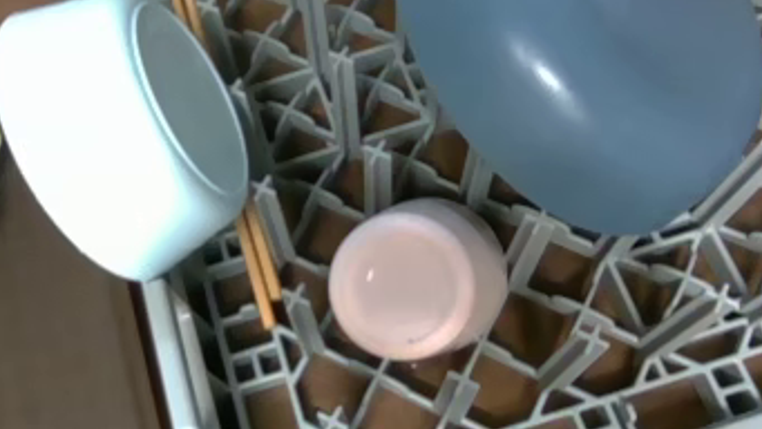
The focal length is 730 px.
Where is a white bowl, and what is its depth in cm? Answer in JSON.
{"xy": [112, 97], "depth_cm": 25.0}
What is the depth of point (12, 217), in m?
0.427
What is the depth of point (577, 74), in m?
0.272
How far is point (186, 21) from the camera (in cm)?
42.7
